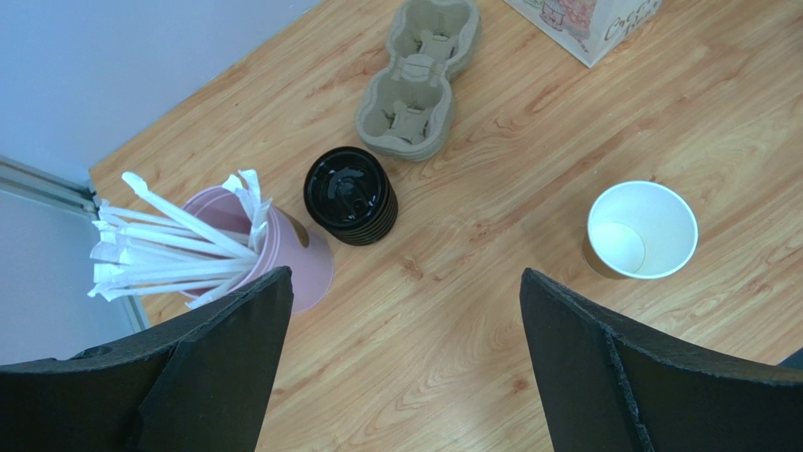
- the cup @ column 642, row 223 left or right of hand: right
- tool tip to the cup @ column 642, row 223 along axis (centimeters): 19.0
